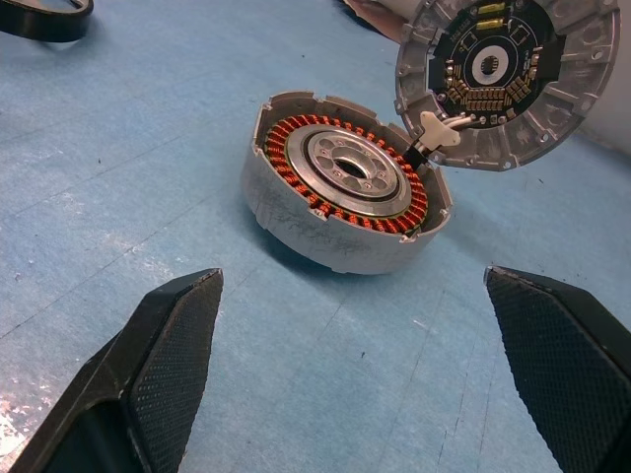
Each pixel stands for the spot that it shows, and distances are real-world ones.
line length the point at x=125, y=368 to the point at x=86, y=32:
9.7 inches
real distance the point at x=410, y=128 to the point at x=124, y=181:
6.0 inches
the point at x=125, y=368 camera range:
2.4 inches
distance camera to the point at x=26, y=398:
4.4 inches
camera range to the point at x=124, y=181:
7.1 inches
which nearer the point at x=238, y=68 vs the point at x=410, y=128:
The point at x=410, y=128
